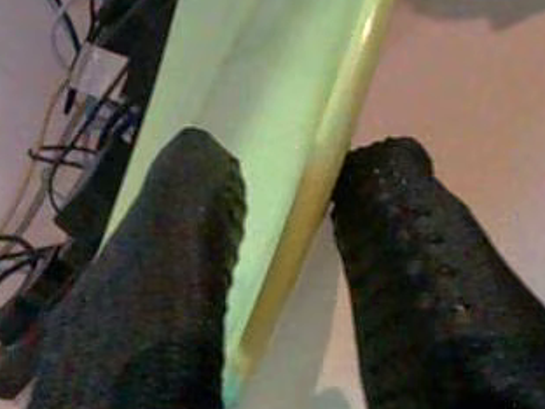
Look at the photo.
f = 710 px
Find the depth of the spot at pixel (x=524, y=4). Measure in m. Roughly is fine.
Maybe 0.29 metres.
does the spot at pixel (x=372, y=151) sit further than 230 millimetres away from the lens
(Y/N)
N.
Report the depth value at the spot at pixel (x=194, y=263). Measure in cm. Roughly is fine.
Somewhere near 7 centimetres.
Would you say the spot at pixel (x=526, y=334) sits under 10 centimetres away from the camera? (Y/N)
Y.
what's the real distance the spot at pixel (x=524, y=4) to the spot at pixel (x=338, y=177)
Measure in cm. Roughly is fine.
Close to 23 centimetres.
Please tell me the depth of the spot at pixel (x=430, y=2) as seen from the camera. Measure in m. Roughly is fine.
I'd say 0.37 metres.
